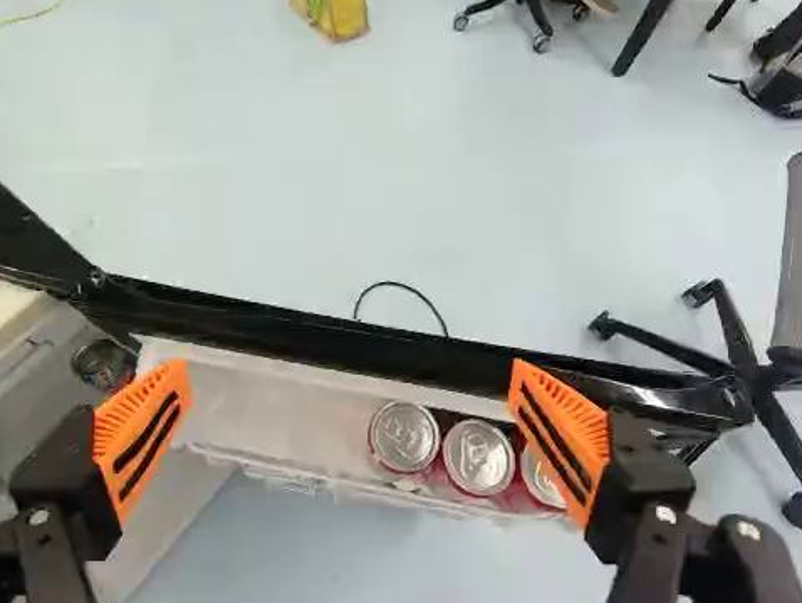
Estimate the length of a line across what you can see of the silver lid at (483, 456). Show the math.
Actual size ≈ 5.3 cm
Endpoints: (443, 456), (514, 456)
Size in the image = 514 - 443 = 71 px
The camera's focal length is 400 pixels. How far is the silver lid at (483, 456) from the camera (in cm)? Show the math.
Distance from the camera = focal length × actual size / size in the image = 400 × 5.3 / 71 = 29.9 cm
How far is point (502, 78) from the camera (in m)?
1.730
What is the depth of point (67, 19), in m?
1.960
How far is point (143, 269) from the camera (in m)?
1.252
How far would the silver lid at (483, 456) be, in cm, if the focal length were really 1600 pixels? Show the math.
Distance from the camera = focal length × actual size / size in the image = 1600 × 5.3 / 71 = 119.4 cm
